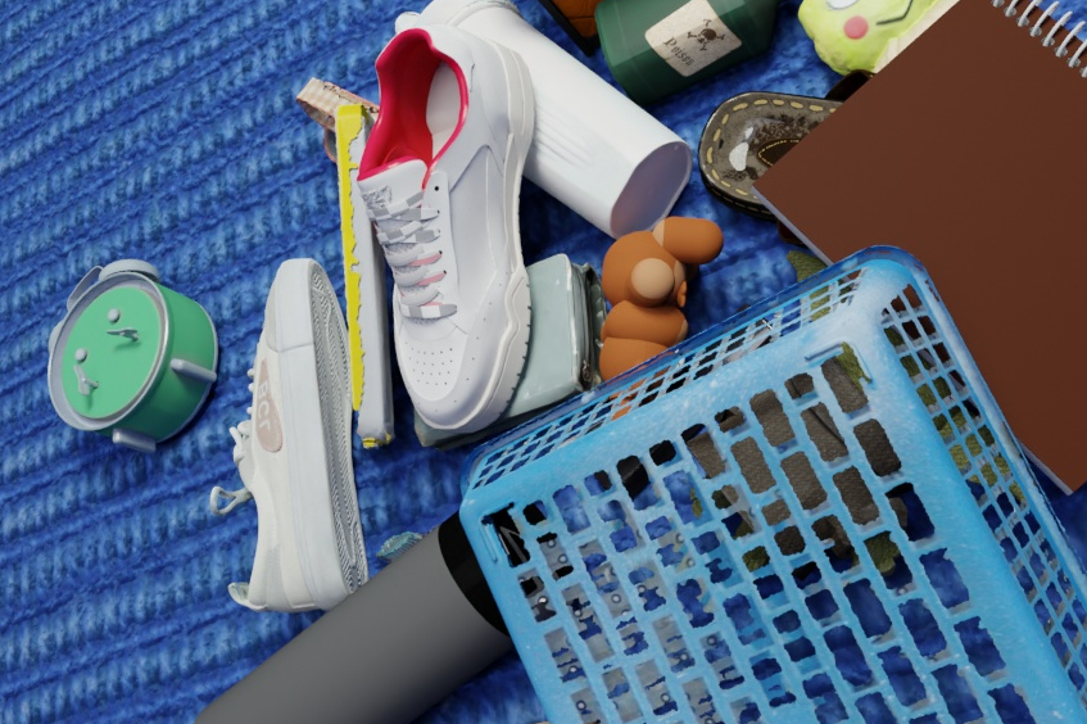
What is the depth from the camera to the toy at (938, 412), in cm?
61.0
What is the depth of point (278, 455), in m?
0.738
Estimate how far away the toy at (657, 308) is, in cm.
67.8
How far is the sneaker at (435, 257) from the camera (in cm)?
68.0
